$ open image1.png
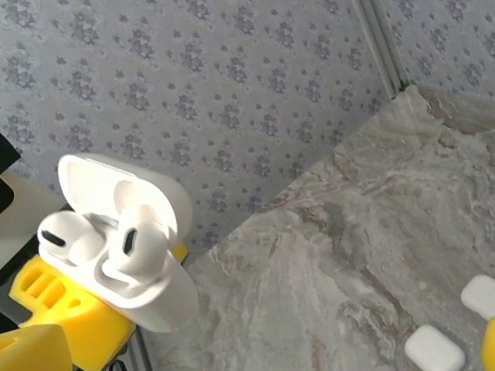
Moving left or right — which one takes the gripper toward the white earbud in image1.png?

left

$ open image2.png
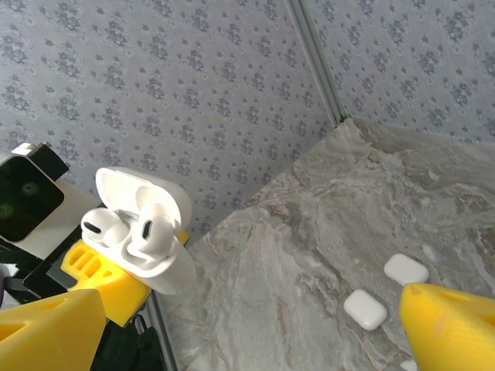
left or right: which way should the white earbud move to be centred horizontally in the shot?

right

